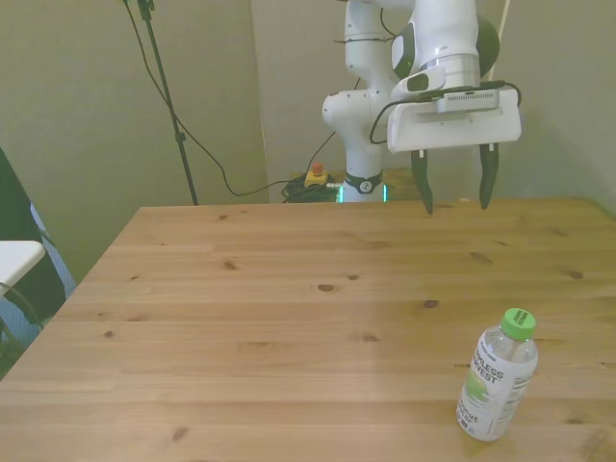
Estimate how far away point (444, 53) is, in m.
0.540
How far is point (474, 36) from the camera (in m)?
0.551
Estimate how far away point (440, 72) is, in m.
0.541
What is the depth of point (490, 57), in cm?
62.7
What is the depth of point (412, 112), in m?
0.570
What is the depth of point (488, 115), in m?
0.567
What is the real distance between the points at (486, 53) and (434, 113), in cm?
16.5
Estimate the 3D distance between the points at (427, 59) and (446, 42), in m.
0.031
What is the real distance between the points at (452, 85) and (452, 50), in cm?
4.8
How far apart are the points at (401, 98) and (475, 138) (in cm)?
12.8
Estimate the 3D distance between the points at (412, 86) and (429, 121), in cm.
5.9
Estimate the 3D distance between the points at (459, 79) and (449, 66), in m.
0.023
